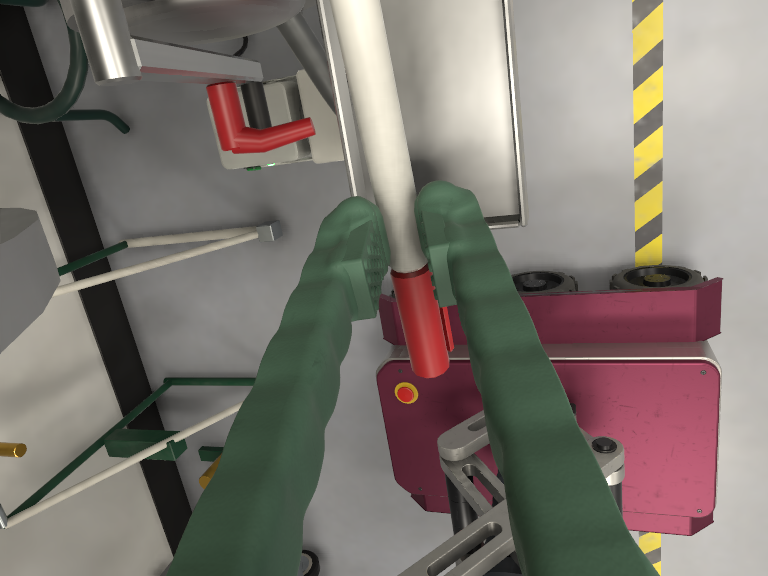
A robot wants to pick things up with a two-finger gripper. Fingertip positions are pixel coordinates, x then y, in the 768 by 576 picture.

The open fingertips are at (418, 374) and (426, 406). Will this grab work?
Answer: No

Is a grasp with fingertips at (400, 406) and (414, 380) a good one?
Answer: Yes

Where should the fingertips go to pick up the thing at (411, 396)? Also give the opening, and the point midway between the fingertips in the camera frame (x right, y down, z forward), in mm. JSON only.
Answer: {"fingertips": [[393, 386], [419, 399]], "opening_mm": 56, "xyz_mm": [44, 207, 1080]}

